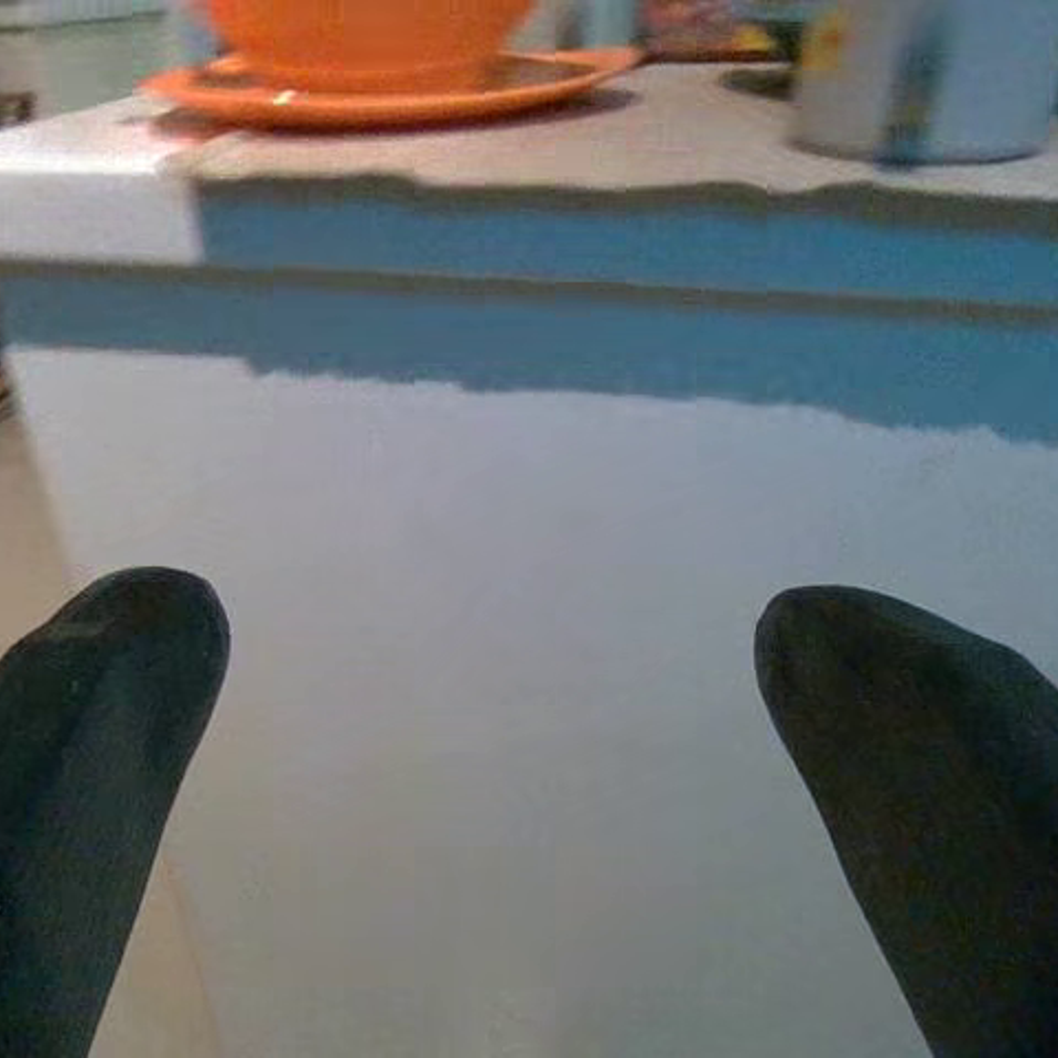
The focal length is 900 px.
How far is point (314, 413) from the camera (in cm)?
37.9
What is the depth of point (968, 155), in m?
0.275
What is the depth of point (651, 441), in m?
0.347
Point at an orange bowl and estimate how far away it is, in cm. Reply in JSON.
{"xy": [318, 45], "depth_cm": 34.5}
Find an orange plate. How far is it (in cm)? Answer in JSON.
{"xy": [274, 109], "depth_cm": 33.8}
